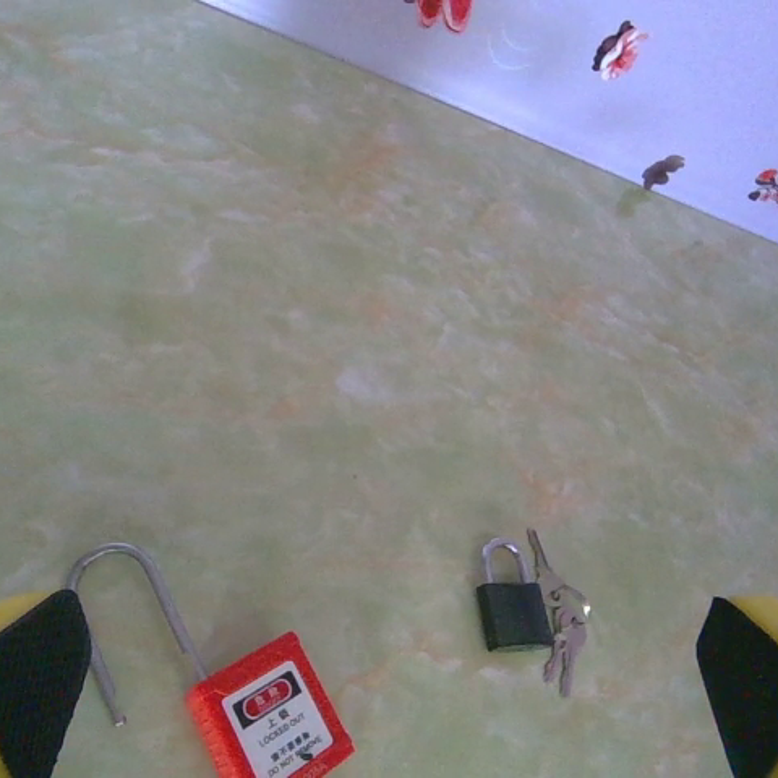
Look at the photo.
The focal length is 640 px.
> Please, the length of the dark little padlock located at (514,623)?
Approximately 54 millimetres.
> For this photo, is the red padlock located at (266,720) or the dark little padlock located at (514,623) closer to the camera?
The red padlock.
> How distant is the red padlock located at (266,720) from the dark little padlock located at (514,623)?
Approximately 120 millimetres.
